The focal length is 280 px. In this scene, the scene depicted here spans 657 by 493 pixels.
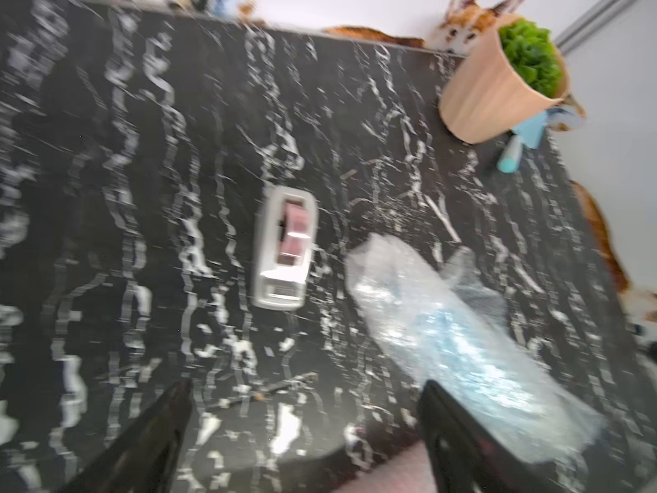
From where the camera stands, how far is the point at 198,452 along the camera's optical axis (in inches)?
9.57

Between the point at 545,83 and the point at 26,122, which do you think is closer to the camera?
the point at 26,122

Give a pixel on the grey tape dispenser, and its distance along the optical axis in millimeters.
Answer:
(287, 251), 272 millimeters

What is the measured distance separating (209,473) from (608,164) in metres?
0.831

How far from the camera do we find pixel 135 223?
0.264 m

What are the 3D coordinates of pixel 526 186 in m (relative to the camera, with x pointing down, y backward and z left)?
(-0.104, -0.536, -0.360)

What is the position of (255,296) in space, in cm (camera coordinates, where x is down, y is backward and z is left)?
(4.5, -26.8, 7.4)

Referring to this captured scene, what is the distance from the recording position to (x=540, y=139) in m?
0.599

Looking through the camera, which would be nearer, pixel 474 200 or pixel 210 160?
pixel 210 160

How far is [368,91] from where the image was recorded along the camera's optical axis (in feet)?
1.440

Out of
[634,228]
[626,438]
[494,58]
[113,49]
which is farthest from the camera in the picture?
[634,228]

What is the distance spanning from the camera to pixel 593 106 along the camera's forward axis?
60.7 cm

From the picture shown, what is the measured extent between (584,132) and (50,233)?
0.912 meters

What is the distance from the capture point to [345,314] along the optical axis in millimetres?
332

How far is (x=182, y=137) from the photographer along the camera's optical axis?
0.303 m

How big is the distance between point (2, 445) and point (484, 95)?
0.618 meters

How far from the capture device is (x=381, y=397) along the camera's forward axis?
0.326 meters

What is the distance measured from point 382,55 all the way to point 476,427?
1.743ft
